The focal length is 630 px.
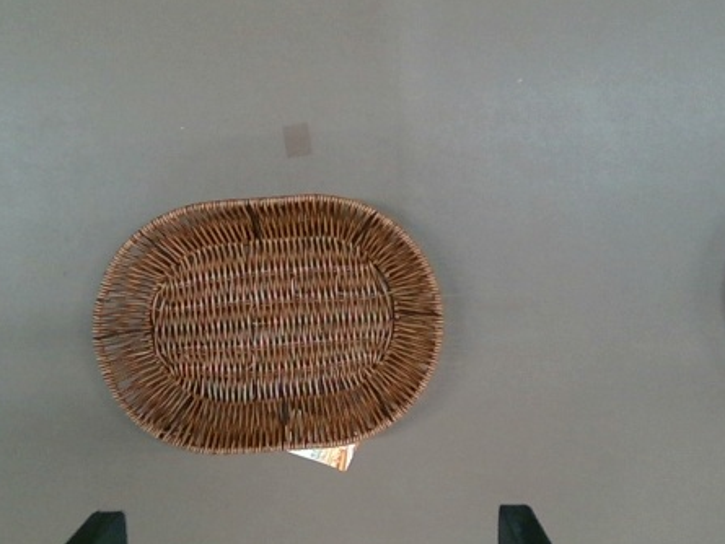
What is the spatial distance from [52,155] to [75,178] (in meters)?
0.03

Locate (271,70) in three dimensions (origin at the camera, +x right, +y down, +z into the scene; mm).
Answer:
(-80, -177, 558)

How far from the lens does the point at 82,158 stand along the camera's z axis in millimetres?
560

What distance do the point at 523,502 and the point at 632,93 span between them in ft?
1.31

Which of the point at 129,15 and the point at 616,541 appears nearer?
the point at 129,15

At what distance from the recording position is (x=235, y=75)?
0.56 metres

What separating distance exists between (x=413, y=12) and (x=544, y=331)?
12.29 inches

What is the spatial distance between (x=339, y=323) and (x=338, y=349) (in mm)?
24

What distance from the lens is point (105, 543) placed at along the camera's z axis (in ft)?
0.40

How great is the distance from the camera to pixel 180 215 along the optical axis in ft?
1.74

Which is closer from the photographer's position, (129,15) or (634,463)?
(129,15)

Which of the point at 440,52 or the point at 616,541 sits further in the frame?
the point at 616,541

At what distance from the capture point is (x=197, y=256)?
566 millimetres

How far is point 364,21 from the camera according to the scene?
55.6 cm

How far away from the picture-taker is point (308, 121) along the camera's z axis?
56.4 cm

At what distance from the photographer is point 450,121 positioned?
0.57 m

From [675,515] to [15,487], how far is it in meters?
0.64

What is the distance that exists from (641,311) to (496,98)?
9.46 inches

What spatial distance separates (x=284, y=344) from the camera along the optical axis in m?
0.57

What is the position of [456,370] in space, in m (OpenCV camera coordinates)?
(0.089, 0.093, 0.594)

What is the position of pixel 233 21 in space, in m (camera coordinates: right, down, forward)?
(-0.112, -0.218, 0.552)
